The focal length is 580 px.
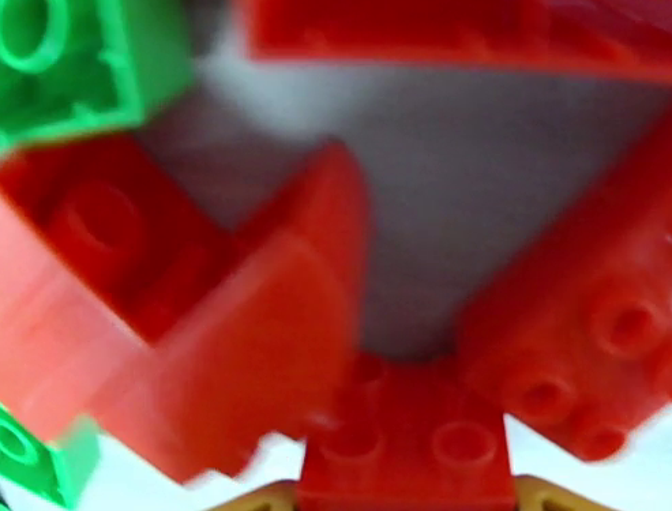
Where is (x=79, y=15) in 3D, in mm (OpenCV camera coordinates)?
(-32, -28, 60)

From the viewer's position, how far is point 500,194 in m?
0.084

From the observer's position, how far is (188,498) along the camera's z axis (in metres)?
0.135

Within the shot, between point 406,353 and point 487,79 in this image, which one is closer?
point 487,79

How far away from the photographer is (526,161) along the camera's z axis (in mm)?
81

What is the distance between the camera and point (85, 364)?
0.232 ft

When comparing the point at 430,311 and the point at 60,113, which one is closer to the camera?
the point at 60,113

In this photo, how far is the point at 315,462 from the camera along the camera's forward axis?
0.081m

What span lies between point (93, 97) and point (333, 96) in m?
0.034

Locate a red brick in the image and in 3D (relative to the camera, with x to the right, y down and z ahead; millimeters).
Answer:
(408, 470), at (10, 31, 79)

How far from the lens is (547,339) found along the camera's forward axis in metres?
0.074

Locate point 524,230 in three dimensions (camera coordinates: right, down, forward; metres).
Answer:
(0.029, -0.004, 0.086)

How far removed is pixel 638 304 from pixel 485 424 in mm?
31

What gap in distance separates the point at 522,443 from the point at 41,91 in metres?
0.106

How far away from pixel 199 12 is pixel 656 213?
68 millimetres

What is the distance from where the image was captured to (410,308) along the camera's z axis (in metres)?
0.096

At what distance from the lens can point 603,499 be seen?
0.381ft
